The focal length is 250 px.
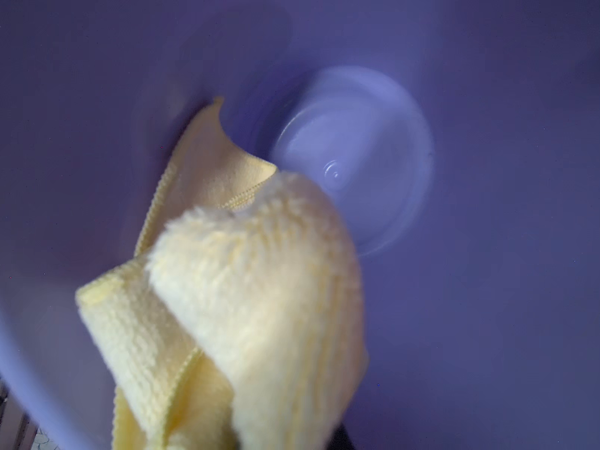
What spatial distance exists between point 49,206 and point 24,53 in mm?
34

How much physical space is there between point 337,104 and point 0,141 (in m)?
0.16

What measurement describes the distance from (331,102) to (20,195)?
0.16 meters

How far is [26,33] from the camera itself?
0.171 ft

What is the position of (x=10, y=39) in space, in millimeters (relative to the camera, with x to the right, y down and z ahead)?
(-61, -36, 50)

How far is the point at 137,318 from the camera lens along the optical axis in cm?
6.4

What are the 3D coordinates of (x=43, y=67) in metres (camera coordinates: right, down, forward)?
(-0.060, -0.034, 0.057)

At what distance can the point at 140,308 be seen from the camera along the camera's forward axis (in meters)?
0.07

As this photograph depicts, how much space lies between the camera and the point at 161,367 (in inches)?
2.59

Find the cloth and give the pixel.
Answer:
(251,291)

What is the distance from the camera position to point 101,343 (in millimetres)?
63

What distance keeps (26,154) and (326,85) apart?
0.501ft

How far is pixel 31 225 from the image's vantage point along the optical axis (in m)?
0.06

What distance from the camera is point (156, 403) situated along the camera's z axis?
0.207 ft

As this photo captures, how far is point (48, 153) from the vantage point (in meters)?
0.06
